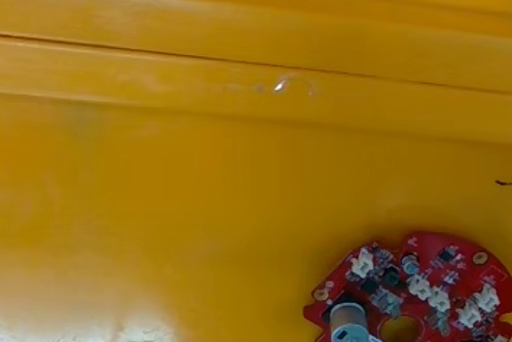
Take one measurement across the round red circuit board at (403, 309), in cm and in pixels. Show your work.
Real span ≈ 8.5 cm
Opposite edges: (313, 303), (501, 317)
Apparent span = √((501 - 313)² + (317 - 303)²) = 189 px
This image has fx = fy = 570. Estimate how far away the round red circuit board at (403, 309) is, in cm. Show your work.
Depth = focal length · real span / apparent span = 570 · 8.5 / 189 = 25.6 cm
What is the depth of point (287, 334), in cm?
26.4
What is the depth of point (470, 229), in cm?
25.1
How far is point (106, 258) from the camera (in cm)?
24.3
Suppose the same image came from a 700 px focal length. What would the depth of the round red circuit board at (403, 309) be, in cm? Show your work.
Depth = focal length · real span / apparent span = 700 · 8.5 / 189 = 31.5 cm
